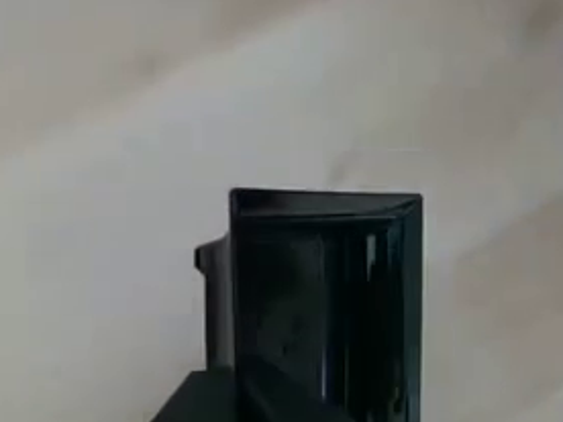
the square mini plate at <323, 306> z distance from camera (m): 0.125
lens-to-point <364, 233> distance (m): 0.128
foreground pick, point <33, 15> vs point <258, 208>: point <258, 208>
nearer to lens (point <176, 35> / point <21, 384>): point <21, 384>
sensor-to-point <343, 129> distance (m): 0.212
depth reading for point <539, 410> (m): 0.199
range the square mini plate at <323, 306> to point <176, 35> (m): 0.119
